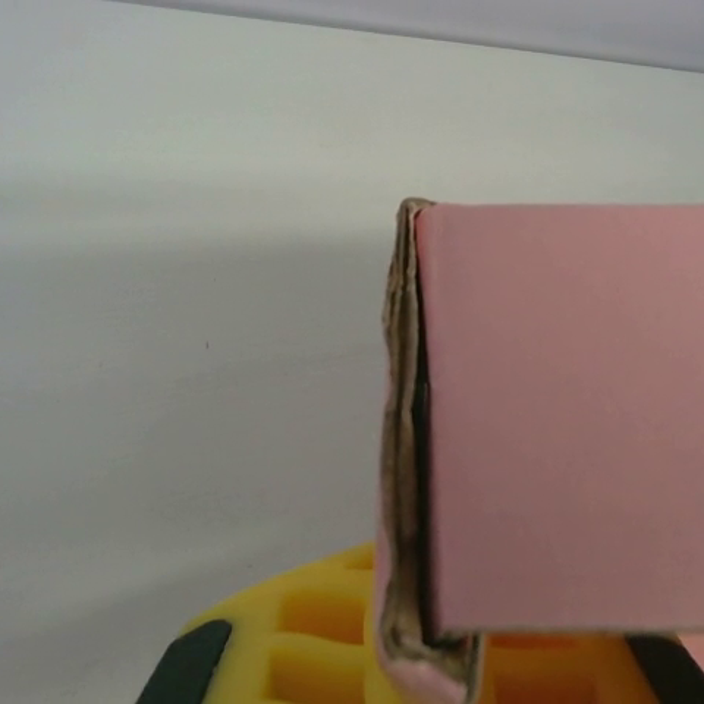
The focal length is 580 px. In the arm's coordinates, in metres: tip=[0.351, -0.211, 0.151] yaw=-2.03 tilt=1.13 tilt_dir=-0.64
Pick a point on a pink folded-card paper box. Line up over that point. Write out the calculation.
Pink folded-card paper box: pixel (647, 411)
Going straight down, the gripper lands at: (444, 565)
Gap right in the picture ≈ 0.006 m
Gap up in the picture ≈ 0.004 m
Picture right, in the arm's axes = (cos(yaw), sin(yaw)) = (cos(-2.03), sin(-2.03)) = (-0.443, -0.896)
Picture up, in the arm's axes = (-sin(yaw), cos(yaw)) = (0.896, -0.443)
Move = gap right × picture right + gap up × picture up = 0.006 × (-0.443, -0.896) + 0.004 × (0.896, -0.443) = (0.001, -0.007) m
Goal = tip + move = (0.351, -0.211) + (0.001, -0.007) = (0.352, -0.218) m
Length of the move = √(0.001² + (-0.007)²) = 0.007 m
Lined up before the move (within 0.02 m)? 0.007 < 0.02, so yes
